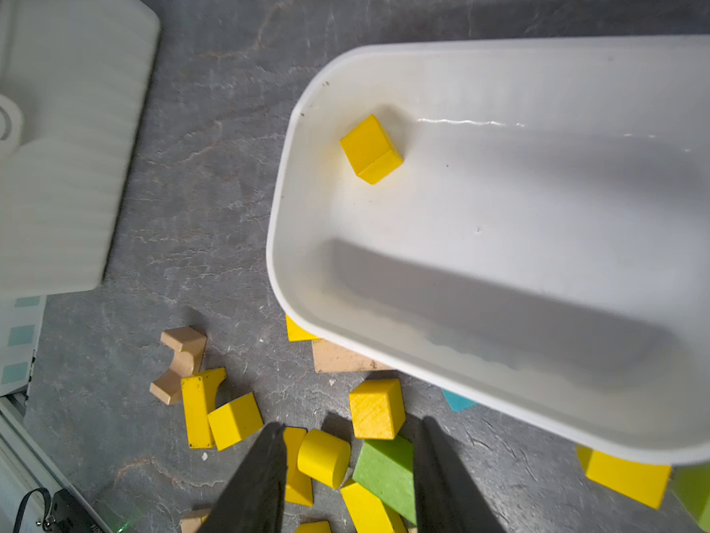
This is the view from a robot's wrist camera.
### depth from camera for the spot at (505,297)
Round it.
9 inches

### The spot at (562,294) is how far from the camera? Round it.
8 inches

### Which one is less deep in the scene, the spot at (646,70) or the spot at (676,286)?
the spot at (646,70)

